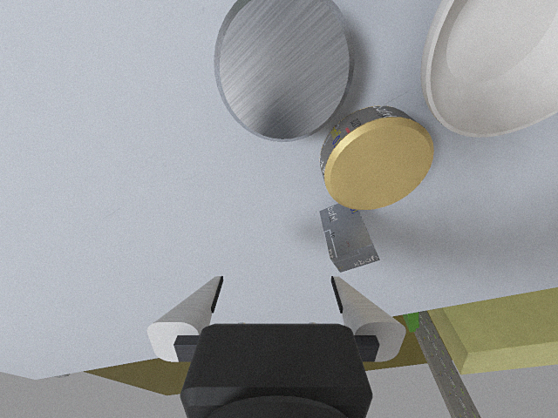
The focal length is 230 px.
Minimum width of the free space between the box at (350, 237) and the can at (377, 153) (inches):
0.3 inches
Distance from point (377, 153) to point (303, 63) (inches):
3.3 inches
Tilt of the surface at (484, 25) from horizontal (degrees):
0 deg
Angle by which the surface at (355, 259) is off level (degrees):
0 deg
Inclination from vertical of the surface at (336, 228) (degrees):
0 deg
